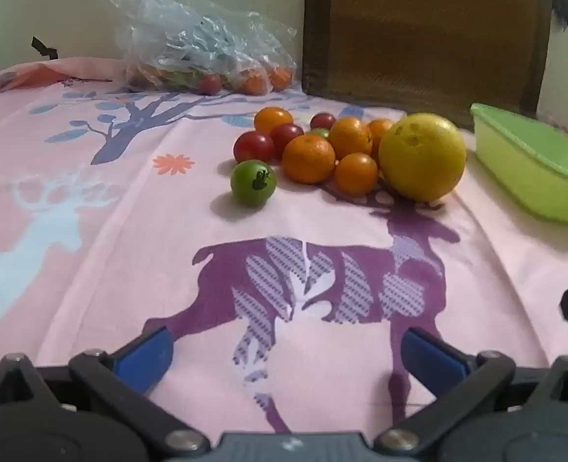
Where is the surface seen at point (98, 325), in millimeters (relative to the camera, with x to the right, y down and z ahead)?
(-93, 46, 159)

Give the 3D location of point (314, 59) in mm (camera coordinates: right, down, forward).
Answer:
(42, -249, 487)

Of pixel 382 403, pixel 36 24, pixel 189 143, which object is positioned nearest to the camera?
pixel 382 403

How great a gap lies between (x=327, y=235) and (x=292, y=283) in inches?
1.88

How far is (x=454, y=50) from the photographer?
0.44 meters

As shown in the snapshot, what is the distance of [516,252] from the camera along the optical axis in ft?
0.77

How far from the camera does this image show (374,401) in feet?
0.48

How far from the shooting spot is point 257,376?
0.15 meters

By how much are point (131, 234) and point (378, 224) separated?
6.38 inches

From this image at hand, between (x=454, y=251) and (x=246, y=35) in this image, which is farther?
(x=246, y=35)

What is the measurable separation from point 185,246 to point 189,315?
0.05 metres

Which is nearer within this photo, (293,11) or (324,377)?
(324,377)

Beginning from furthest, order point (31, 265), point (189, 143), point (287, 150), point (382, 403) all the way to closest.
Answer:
point (189, 143), point (287, 150), point (31, 265), point (382, 403)

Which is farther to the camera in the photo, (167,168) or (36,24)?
(36,24)

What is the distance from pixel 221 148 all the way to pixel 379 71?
301mm

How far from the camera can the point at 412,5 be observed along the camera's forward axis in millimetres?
411

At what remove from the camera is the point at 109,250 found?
7.91 inches

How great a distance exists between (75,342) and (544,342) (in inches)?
10.25

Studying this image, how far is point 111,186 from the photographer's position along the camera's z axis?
0.25 metres

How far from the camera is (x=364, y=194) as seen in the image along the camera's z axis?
0.26m

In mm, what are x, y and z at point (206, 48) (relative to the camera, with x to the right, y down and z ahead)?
(-98, -229, 409)

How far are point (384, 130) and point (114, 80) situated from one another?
0.40 metres

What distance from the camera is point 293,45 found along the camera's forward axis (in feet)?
1.58
